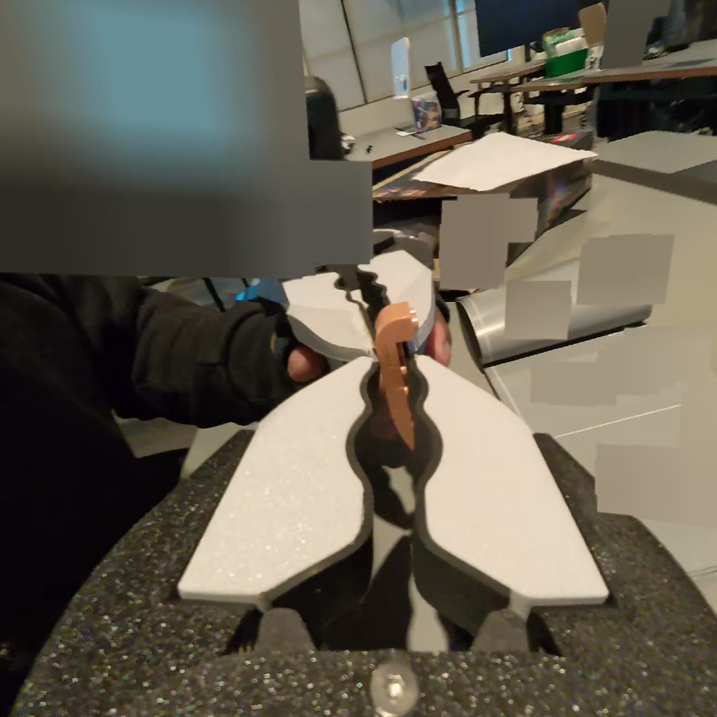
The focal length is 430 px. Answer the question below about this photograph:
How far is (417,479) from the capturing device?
25.2 cm

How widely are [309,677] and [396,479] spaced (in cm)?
21.5

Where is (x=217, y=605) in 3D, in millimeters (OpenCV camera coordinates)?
(-20, 36, 61)

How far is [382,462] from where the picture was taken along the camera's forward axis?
272 mm

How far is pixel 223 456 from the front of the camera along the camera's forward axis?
88 millimetres

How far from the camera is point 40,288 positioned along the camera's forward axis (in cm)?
30.5

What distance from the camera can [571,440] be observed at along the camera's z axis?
237 mm

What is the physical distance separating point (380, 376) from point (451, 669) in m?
0.083

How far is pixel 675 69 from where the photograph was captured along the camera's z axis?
2001 mm

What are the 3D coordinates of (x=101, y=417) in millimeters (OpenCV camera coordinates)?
(-170, 43, 301)

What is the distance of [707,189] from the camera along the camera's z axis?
0.493 metres

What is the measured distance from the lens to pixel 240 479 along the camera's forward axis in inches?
3.25

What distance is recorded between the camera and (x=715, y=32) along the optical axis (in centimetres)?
332.2

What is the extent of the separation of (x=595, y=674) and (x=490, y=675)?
0.015 meters

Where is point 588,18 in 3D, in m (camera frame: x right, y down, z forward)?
(1.574, -2.266, 2.991)
